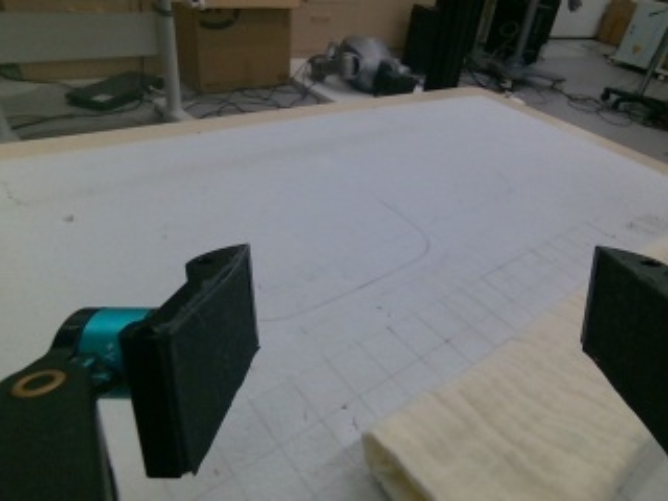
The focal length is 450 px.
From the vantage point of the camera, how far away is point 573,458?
15.7 centimetres

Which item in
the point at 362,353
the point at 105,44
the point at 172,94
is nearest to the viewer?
the point at 362,353

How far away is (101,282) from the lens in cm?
24.3

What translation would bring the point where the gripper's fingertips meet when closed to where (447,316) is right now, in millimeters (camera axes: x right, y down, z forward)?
(43, 29, 133)

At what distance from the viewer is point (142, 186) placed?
0.32m

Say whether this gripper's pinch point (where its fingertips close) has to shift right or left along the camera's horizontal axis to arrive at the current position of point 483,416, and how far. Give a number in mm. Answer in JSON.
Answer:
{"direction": "right", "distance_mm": 37}

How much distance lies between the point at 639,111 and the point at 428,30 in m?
1.59

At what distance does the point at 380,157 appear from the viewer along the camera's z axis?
40.3 centimetres

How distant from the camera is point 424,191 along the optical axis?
14.19 inches

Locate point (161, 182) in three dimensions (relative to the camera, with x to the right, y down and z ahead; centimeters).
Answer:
(-11.9, -4.8, 32.9)

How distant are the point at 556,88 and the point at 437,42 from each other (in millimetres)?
2273

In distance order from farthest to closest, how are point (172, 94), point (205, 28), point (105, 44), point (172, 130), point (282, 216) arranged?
point (205, 28)
point (172, 94)
point (105, 44)
point (172, 130)
point (282, 216)

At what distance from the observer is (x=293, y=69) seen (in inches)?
105.47

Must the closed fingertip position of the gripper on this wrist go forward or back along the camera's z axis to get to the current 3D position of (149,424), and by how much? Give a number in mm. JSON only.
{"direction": "back", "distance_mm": 43}

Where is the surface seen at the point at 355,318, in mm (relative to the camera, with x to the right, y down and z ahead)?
(12, 36, 238)

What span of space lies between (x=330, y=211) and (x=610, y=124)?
10.029 feet

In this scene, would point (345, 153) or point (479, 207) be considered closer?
point (479, 207)

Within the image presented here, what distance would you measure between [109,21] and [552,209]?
1.79m

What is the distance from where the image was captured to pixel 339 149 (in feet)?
1.33

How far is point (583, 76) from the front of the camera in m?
3.65

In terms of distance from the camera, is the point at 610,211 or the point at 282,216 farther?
the point at 610,211

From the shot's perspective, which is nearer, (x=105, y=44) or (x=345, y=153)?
(x=345, y=153)

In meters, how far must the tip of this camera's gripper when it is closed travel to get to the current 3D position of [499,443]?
0.09

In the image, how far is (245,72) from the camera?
2382 mm

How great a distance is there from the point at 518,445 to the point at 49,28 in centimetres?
190.1

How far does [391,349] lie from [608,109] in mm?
3467

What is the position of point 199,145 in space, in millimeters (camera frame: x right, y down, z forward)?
(-109, -87, 384)
